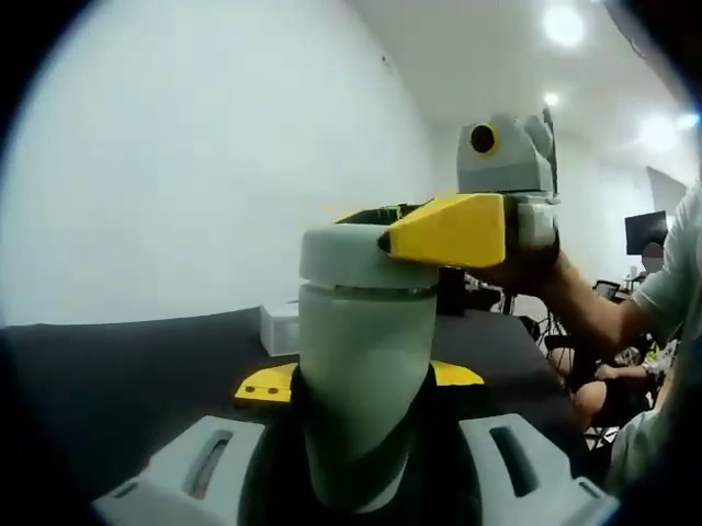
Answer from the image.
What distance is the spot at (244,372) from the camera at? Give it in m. about 0.247 m
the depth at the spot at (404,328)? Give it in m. about 0.075 m
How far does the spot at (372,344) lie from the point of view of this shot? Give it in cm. about 7.4 cm
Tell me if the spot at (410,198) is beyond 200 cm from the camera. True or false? false
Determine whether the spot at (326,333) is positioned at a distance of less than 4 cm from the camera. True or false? false
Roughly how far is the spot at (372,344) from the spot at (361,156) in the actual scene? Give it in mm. about 1072 mm
